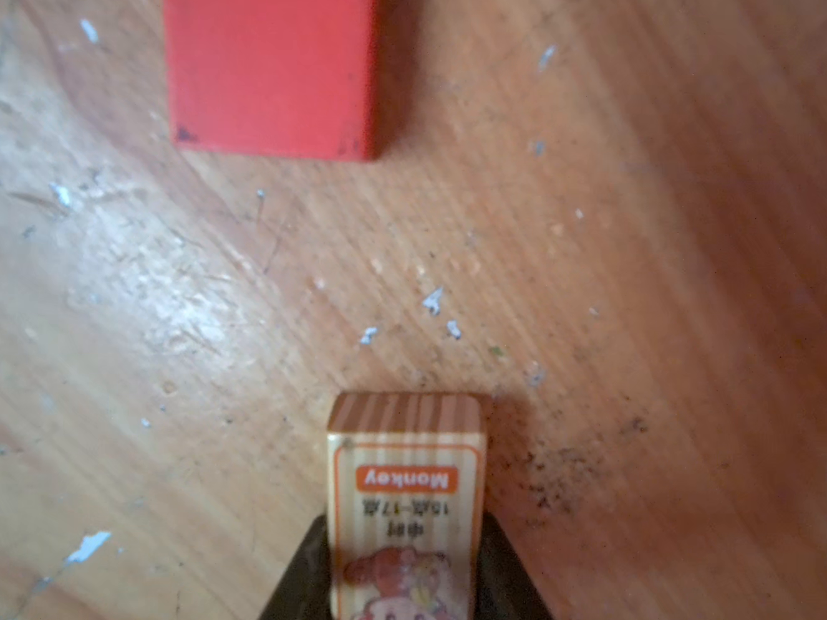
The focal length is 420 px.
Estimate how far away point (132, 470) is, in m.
0.093
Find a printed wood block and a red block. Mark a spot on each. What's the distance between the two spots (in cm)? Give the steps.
Printed wood block: pixel (404, 485), depth ~ 7.8 cm
Red block: pixel (272, 46), depth ~ 6.0 cm
Gap in the image plane ~ 6.9 cm
Depth gap = 7.8 - 6.0 = 1.8 cm
Distance = sqrt(gap in the image plane**2 + depth gap**2) = sqrt(6.9**2 + 1.8**2) = 7.1 cm
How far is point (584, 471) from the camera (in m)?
0.095
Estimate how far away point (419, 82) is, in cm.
7.5
